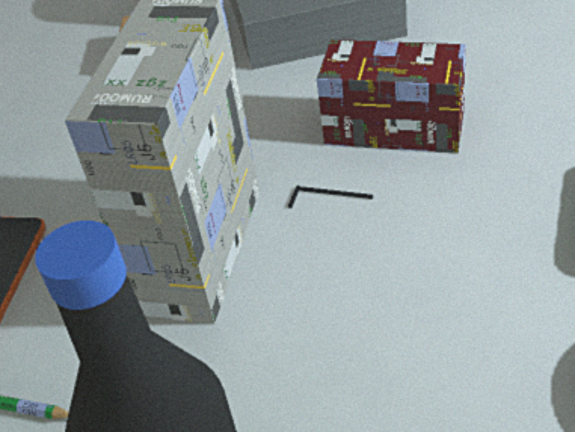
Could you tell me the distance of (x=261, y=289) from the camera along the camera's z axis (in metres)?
0.694

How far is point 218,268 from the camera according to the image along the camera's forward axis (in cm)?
67.3

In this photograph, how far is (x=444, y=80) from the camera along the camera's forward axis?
731mm

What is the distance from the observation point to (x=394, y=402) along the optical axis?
1.988 ft

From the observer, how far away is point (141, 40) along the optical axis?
605mm

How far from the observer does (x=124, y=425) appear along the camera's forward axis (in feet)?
1.189

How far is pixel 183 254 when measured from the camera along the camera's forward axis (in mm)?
621

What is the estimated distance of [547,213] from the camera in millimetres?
714
